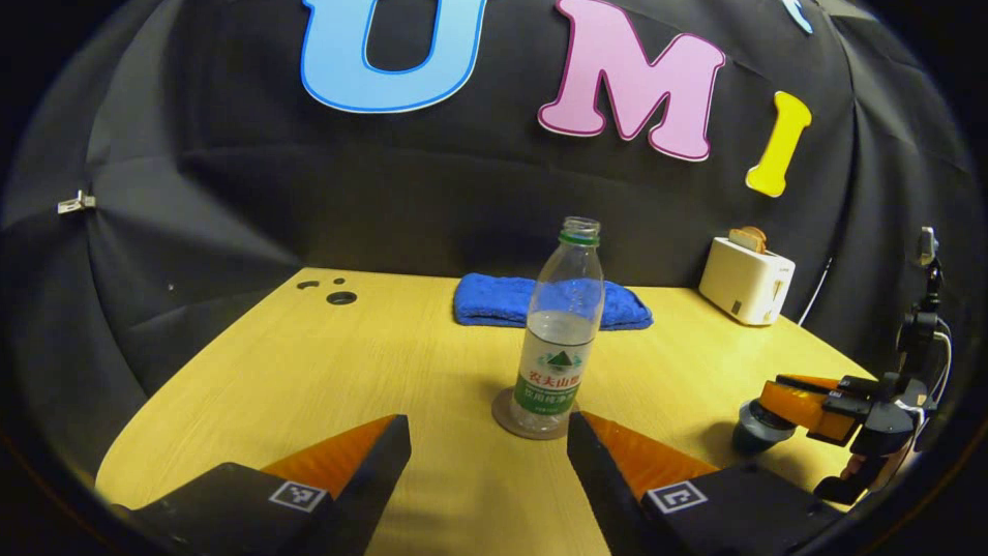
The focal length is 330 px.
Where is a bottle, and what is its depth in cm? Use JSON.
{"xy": [567, 300], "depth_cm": 24.1}
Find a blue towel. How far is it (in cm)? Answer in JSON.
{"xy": [494, 297], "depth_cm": 53.4}
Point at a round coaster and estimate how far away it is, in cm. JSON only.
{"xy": [558, 432], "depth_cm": 29.0}
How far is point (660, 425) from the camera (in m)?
0.294
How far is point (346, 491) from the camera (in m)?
0.074
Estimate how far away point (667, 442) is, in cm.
26.8
